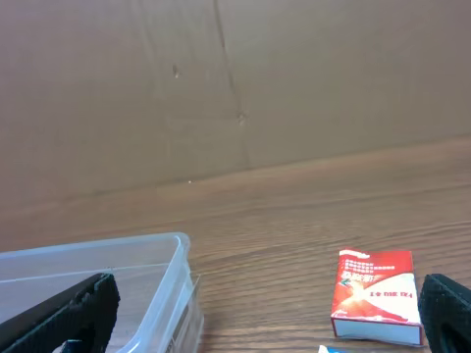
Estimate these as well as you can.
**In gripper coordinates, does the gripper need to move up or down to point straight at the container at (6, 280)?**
down

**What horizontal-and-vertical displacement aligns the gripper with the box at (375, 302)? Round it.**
10 centimeters right; 14 centimeters down

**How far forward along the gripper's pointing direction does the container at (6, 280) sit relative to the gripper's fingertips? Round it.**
approximately 19 centimeters

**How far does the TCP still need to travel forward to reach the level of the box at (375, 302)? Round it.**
approximately 13 centimeters

